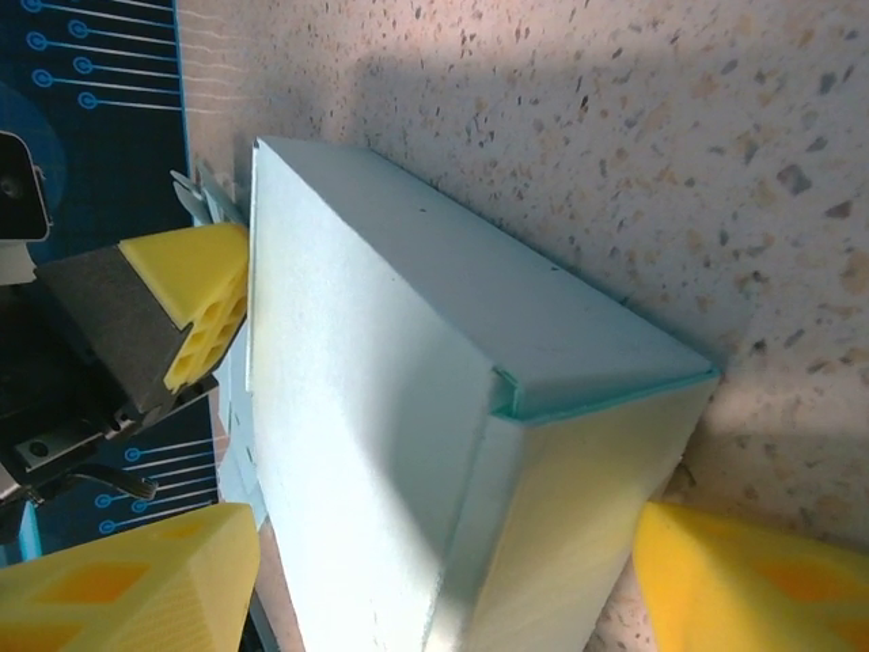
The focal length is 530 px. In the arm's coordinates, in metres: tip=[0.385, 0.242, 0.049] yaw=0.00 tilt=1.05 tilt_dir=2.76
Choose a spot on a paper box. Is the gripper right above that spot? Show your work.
Paper box: at (471, 421)
Where the gripper would land: (444, 528)
Gap right in the image ≈ 0.016 m
Gap up in the image ≈ 0.024 m
Image right, in the arm's axes = (cos(yaw), sin(yaw)) = (cos(0.00), sin(0.00)) = (1.000, 0.000)
Image up, in the arm's axes = (-sin(yaw), cos(yaw)) = (0.000, 1.000)
Move = gap right * image right + gap up * image up = 0.016 * (1.000, 0.000) + 0.024 * (0.000, 1.000) = (0.016, 0.024) m
Goal = tip + move = (0.385, 0.242) + (0.016, 0.024) = (0.401, 0.266) m
Length of the move = sqrt(0.016^2 + 0.024^2) = 0.029 m
Lined up (within 0.02 m)? 0.029 >= 0.02, so no
